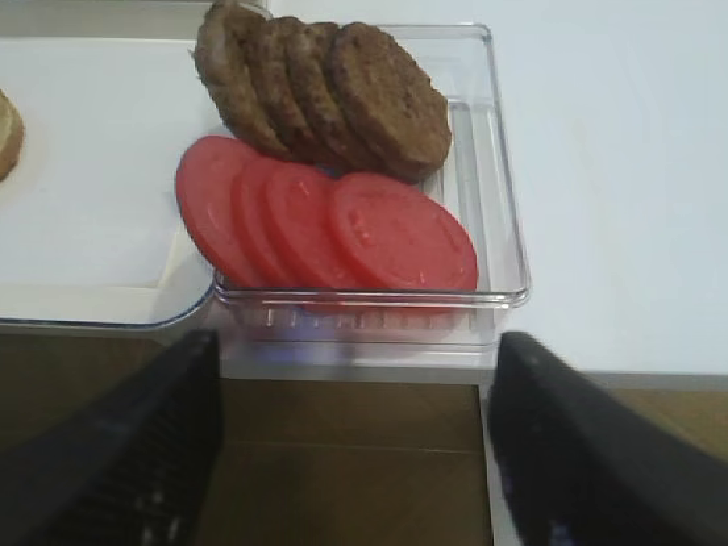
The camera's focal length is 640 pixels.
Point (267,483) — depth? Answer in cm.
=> About 110.8 cm
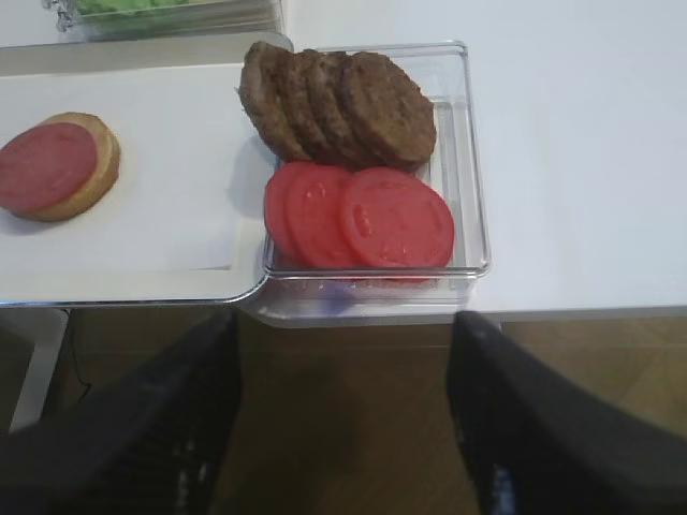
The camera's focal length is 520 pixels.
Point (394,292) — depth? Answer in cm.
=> About 33.8 cm
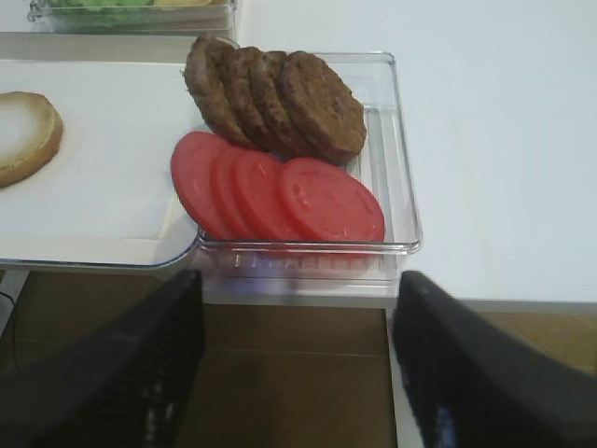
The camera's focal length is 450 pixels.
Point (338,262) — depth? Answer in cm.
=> About 29.7 cm
